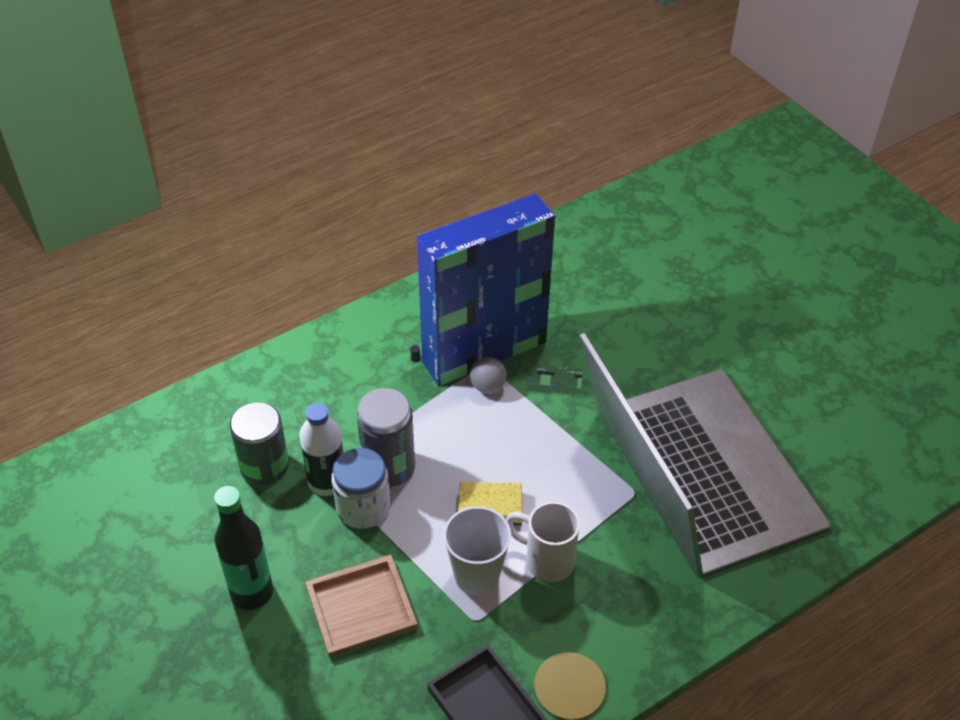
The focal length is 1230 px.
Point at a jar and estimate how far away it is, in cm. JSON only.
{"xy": [361, 488], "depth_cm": 169.8}
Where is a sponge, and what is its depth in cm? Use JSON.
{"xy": [492, 497], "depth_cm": 177.9}
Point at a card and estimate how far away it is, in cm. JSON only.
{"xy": [554, 379], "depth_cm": 195.9}
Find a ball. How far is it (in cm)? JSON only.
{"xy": [488, 375], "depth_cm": 189.5}
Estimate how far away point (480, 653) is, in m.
1.626
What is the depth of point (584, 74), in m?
3.726
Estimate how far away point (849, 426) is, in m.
1.903
